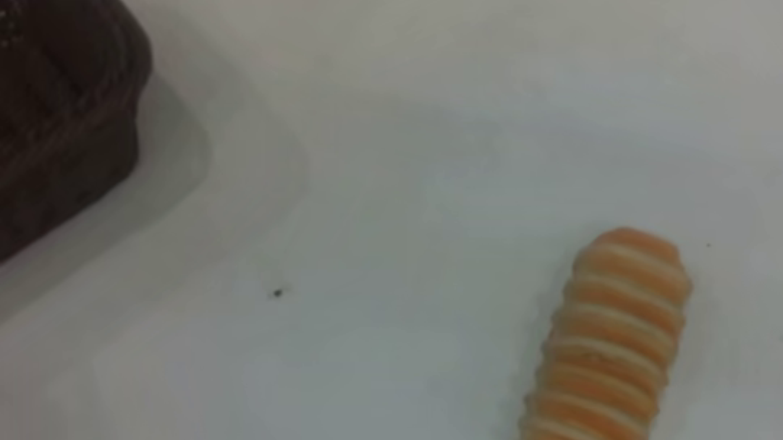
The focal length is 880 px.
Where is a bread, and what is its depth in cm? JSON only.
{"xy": [607, 365], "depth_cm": 42.0}
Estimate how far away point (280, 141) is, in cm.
54.1
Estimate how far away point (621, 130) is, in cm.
52.3
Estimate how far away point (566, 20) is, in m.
0.559
